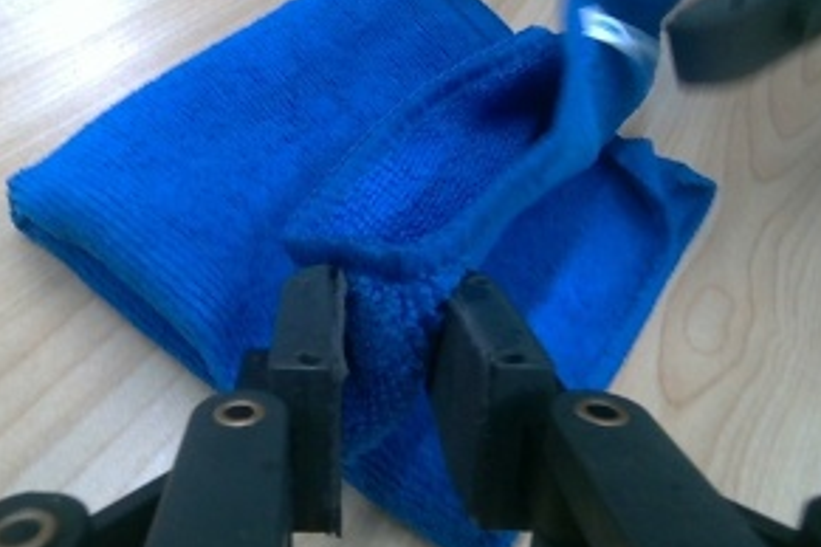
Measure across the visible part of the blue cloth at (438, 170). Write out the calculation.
True size ~ 13.6 cm
Opposite edges: (242, 30), (644, 317)
Apparent size = sqrt((644 - 242)**2 + (317 - 30)**2) = 494 px
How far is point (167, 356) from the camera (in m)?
0.15
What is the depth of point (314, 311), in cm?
8.7
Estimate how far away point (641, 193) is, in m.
0.18
